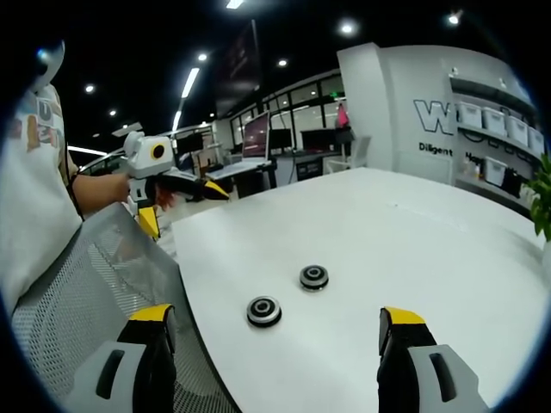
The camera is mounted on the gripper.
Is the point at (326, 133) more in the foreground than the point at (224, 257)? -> No
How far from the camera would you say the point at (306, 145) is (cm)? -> In this image, the depth of the point at (306, 145) is roughly 302 cm.
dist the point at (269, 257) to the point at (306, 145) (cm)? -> The segment joining the point at (269, 257) and the point at (306, 145) has a length of 305 cm.
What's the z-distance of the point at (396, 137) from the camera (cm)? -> The camera is separated from the point at (396, 137) by 159 cm.
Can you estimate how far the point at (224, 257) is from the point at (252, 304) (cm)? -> A straight line from the point at (252, 304) to the point at (224, 257) would be 16 cm long.
